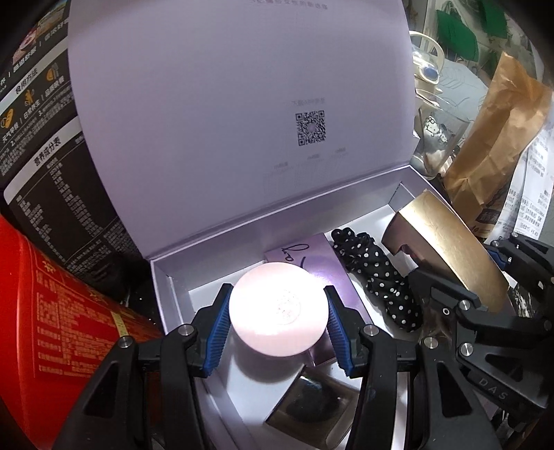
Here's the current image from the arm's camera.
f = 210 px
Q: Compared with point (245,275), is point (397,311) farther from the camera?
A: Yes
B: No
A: A
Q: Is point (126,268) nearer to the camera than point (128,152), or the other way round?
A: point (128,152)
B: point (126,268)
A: A
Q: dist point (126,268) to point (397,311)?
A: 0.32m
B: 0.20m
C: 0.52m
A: B
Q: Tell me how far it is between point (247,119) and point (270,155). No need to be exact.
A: 0.02m.
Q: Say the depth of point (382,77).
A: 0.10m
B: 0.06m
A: A
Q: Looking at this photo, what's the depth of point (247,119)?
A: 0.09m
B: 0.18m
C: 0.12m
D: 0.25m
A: A
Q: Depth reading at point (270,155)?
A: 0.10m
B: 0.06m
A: A
